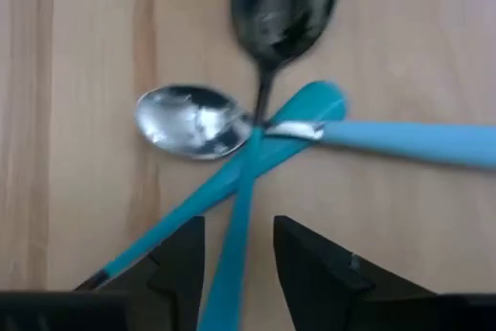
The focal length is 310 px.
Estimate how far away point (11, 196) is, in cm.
13.1
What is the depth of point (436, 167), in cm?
11.5
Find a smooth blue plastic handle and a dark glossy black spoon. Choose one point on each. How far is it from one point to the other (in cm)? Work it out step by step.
Smooth blue plastic handle: pixel (473, 145), depth ≈ 10.8 cm
Dark glossy black spoon: pixel (280, 25), depth ≈ 12.7 cm
Offset across the image ≈ 8.2 cm
Depth offset = 12.7 - 10.8 = 1.9 cm
Straight-line distance = √(offset across the image² + depth offset²) = √(8.2² + 1.9²) = 8.4 cm
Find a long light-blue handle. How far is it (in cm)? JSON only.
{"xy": [220, 318], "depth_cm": 11.2}
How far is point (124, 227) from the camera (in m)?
0.124
